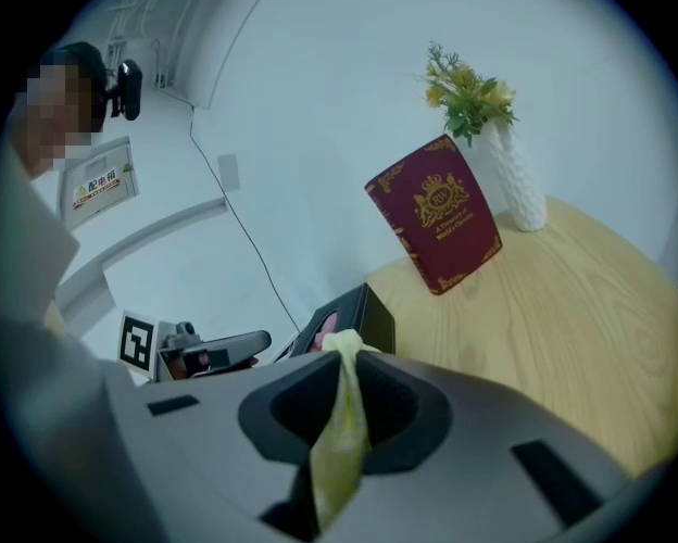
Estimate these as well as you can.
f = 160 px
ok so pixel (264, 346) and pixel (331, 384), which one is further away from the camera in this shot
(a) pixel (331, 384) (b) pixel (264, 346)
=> (b)
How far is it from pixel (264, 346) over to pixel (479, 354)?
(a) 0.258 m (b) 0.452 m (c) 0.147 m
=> (a)
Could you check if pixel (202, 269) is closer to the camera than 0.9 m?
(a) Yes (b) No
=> (a)
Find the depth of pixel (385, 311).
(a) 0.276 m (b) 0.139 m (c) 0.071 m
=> (a)
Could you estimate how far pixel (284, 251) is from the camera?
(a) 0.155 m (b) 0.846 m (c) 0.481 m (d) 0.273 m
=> (b)
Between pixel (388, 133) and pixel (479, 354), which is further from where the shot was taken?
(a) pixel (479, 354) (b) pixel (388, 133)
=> (b)
